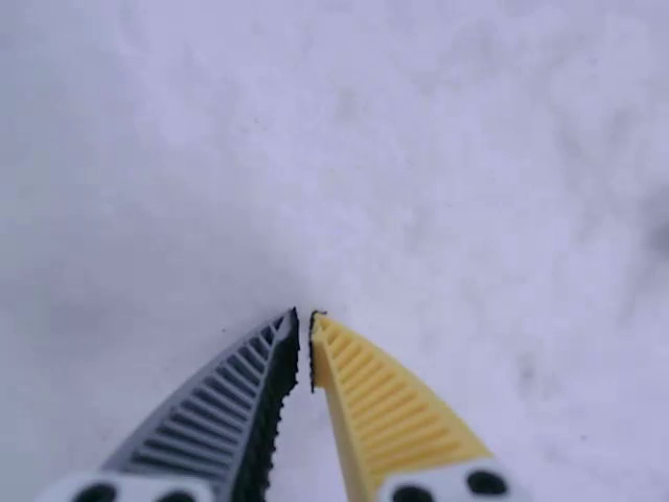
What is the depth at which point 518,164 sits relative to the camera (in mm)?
111

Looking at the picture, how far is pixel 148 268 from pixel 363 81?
2.89 inches

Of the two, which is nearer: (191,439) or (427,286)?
(191,439)

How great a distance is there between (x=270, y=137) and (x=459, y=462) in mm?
80

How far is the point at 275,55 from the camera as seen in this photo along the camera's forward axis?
0.353 ft

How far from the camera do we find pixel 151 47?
109mm

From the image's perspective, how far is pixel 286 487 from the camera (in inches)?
5.71

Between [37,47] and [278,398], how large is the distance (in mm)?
99

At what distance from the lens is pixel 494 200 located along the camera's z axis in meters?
0.114

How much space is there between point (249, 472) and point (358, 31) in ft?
0.302

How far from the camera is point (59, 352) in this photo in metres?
0.136

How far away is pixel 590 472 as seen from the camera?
136 millimetres

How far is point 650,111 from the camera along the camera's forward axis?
105 millimetres

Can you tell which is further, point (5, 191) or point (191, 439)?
point (5, 191)

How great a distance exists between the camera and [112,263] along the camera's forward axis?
0.126 m

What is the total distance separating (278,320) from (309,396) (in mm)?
27

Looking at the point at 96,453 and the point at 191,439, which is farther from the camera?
the point at 96,453

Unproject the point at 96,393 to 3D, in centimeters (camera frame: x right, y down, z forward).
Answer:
(-7.1, 4.2, 14.0)

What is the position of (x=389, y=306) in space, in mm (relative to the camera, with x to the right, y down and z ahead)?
(14, 14, 125)

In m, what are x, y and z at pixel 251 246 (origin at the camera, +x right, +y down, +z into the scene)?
(-0.022, -0.002, 0.122)

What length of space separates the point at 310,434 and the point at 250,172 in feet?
0.256
